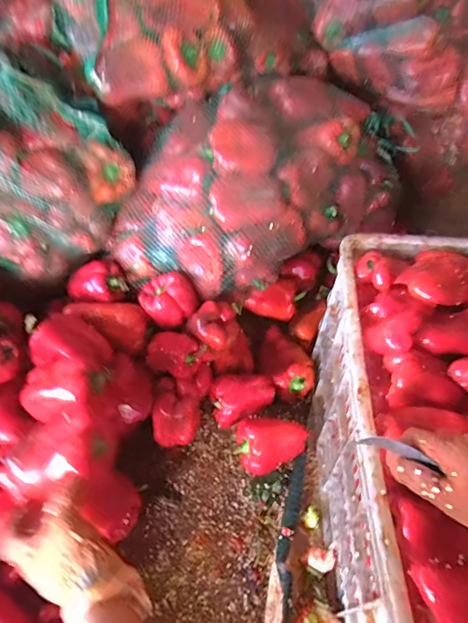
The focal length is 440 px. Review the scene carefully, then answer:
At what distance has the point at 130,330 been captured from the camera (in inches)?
26.96

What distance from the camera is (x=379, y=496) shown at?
41.5 cm

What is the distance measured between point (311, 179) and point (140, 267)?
310 millimetres

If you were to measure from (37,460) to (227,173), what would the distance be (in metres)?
0.464

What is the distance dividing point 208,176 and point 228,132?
72mm

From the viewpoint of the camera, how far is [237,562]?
61.3cm

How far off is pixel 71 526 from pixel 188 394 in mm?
303

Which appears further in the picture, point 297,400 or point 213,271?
point 297,400

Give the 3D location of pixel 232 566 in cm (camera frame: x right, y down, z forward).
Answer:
(-0.2, 35.7, 61.0)

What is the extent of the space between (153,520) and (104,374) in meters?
0.232

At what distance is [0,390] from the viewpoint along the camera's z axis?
60.3 centimetres

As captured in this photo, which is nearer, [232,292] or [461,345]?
[461,345]

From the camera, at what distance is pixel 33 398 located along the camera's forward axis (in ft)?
1.889

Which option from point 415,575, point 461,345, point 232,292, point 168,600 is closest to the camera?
point 415,575

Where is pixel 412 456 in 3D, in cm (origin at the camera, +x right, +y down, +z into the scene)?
(17.0, 13.8, 41.4)

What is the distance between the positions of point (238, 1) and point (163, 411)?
0.663 meters

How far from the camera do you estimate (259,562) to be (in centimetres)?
61.3

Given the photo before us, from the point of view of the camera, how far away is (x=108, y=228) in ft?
2.341

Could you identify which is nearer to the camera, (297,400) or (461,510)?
(461,510)

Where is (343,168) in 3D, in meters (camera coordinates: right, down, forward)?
(0.177, -0.230, 0.702)

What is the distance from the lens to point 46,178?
63.2 cm

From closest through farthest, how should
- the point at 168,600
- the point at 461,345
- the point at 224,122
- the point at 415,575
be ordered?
1. the point at 415,575
2. the point at 461,345
3. the point at 168,600
4. the point at 224,122

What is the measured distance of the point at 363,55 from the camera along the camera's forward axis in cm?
73.3
